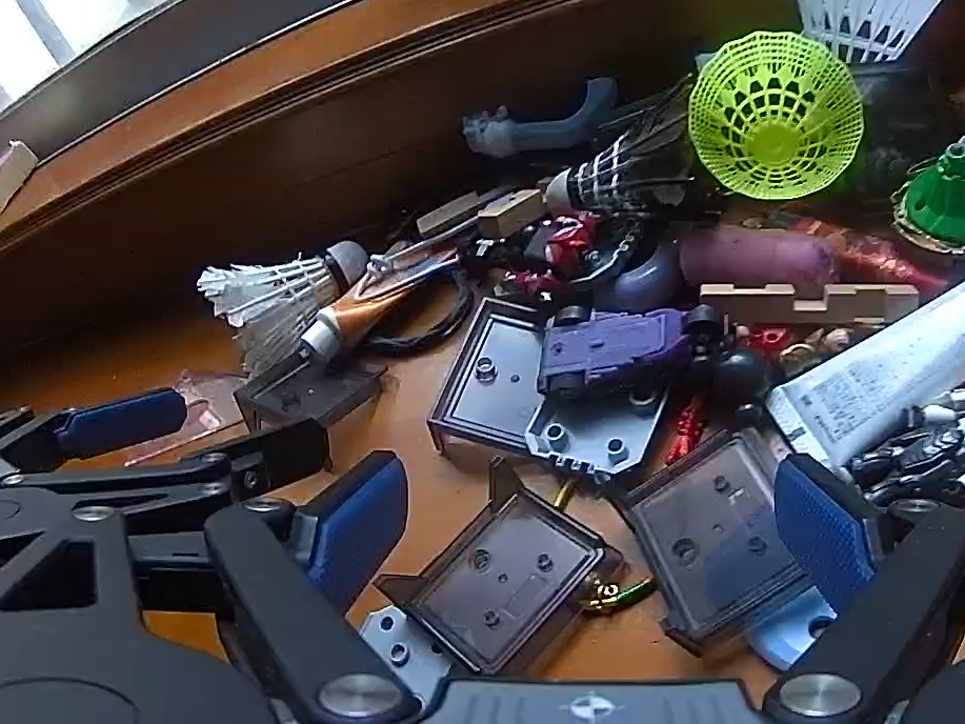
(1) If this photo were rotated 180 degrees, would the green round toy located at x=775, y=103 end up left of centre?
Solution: Yes.
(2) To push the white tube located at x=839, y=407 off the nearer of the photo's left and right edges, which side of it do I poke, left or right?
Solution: Left.
